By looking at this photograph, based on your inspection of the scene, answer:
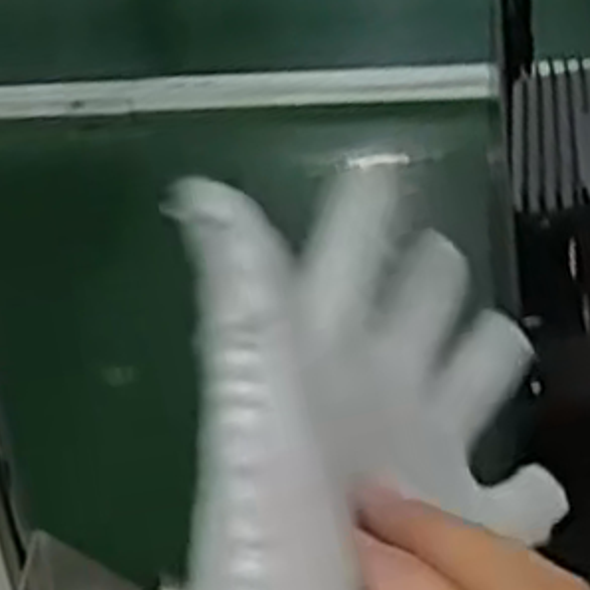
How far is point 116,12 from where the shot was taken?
3.728ft

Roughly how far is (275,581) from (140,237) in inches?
26.18

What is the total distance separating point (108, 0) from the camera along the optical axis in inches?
44.78

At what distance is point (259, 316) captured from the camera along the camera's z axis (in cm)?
29.8

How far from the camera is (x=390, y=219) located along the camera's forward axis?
38.6 centimetres

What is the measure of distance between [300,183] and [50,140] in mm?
166

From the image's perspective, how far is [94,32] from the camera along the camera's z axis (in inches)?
44.39

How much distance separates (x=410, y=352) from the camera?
0.378 meters

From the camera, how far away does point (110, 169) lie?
0.919 metres

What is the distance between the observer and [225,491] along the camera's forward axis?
292mm

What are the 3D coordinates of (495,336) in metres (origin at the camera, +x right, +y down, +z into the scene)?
(0.059, 0.012, 0.416)

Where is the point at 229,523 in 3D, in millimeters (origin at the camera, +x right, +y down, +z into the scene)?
(-14, 48, 292)

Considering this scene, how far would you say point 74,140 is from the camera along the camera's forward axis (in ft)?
2.979

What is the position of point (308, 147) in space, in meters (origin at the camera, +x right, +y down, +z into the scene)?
(0.009, -0.095, 0.904)
